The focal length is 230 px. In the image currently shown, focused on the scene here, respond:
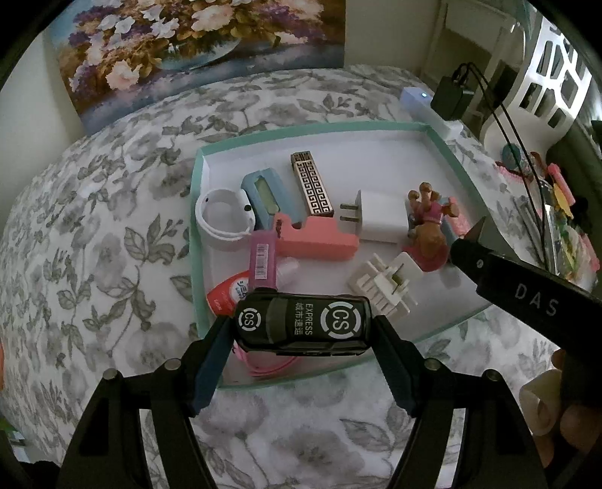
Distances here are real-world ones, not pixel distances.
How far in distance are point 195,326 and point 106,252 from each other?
0.152 metres

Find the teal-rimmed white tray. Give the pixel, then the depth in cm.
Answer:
(446, 152), 22.4 cm

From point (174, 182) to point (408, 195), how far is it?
25.5cm

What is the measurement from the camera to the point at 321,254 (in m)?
0.182

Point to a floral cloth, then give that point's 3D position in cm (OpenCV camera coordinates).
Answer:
(113, 226), at (-22.6, -3.9, 21.0)

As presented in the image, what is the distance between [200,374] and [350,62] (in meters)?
0.576

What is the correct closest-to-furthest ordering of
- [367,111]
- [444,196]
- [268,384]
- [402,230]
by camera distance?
[268,384] < [402,230] < [444,196] < [367,111]

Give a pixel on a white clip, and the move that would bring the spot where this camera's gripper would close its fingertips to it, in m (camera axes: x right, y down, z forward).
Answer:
[383, 283], offset (0.053, -0.019, 0.010)

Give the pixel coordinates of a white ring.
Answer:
[222,219]

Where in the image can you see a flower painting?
(203, 48)

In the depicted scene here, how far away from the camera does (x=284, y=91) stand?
0.298 m

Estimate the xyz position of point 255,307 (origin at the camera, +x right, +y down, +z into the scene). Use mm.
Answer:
(-21, 23, 107)

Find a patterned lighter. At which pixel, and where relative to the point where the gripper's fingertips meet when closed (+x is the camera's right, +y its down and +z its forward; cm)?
[310, 184], offset (1.0, -10.2, 7.2)

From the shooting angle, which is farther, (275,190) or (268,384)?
(275,190)

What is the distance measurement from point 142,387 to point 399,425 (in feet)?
0.609

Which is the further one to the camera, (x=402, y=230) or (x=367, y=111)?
(x=367, y=111)

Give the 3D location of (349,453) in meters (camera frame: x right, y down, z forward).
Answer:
(0.040, 0.157, 0.133)

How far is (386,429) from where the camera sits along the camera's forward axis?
141 mm

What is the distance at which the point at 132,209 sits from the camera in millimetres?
217

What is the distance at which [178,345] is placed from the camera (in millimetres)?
167

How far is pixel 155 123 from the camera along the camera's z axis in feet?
0.924

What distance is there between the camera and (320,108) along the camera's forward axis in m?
0.278

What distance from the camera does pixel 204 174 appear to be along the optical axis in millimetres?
216
